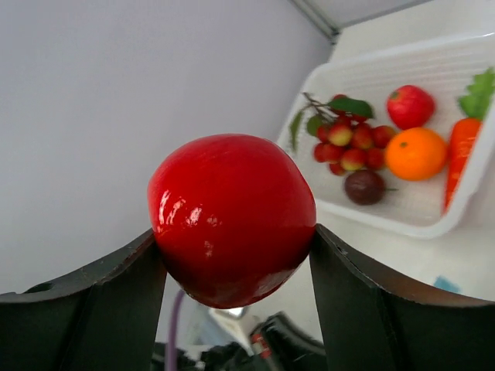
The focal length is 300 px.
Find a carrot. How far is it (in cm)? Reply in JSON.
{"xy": [462, 151], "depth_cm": 38.2}
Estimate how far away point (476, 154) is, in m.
0.312
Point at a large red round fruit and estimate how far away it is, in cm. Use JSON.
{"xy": [230, 218], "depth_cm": 10.8}
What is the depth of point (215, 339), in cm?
68.4
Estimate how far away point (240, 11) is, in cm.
68.4
